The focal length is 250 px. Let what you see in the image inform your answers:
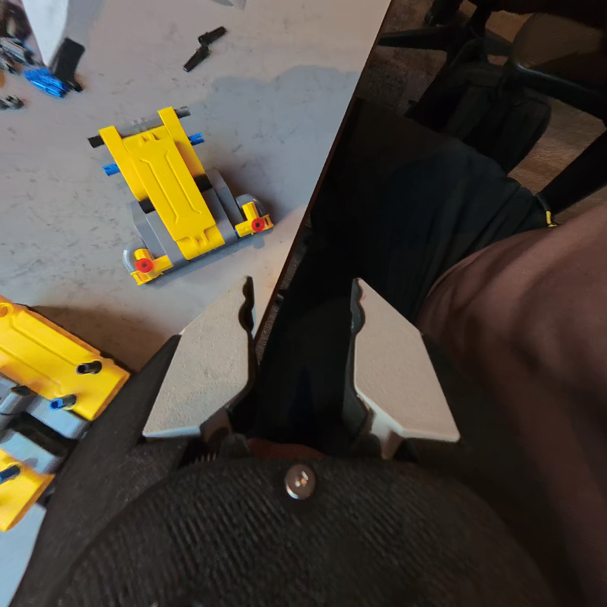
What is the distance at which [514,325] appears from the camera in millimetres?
166

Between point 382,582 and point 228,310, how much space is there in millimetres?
87

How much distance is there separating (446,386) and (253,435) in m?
0.226

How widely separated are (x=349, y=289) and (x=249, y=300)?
19.9 cm

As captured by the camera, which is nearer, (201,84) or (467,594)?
(467,594)

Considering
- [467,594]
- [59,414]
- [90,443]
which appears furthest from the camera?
[59,414]

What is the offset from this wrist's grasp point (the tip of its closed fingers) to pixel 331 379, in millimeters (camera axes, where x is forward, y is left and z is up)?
(127, -31, -99)

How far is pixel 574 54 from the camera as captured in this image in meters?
0.215

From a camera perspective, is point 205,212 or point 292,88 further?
point 292,88

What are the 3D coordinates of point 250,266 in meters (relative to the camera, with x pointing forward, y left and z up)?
(0.163, 0.034, 0.024)

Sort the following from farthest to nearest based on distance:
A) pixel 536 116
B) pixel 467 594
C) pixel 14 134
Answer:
1. pixel 536 116
2. pixel 14 134
3. pixel 467 594

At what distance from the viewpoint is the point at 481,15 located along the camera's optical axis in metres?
0.782

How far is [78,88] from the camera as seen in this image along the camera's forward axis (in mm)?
169

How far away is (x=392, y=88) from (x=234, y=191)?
1.239 m

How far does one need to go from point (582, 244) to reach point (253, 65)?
0.847ft

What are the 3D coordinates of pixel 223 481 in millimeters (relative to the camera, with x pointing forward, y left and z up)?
(50, 16, -35)

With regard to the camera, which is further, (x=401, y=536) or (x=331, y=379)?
(x=331, y=379)

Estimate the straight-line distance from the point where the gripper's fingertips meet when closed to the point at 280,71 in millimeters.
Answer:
164

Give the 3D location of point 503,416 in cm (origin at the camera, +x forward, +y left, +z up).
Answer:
(15.2, -11.9, -6.7)

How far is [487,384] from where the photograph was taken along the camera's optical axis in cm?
16.6

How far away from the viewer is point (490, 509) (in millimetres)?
49

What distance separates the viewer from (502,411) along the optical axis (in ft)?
0.503

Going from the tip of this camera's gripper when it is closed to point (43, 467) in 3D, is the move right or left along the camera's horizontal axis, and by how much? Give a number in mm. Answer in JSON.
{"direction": "left", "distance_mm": 108}

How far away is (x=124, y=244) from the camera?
0.516ft

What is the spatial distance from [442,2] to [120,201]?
1.266 m

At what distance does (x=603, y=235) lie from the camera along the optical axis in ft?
0.523

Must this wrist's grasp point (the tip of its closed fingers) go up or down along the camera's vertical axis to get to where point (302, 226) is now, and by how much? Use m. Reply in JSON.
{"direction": "up", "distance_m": 0.038}
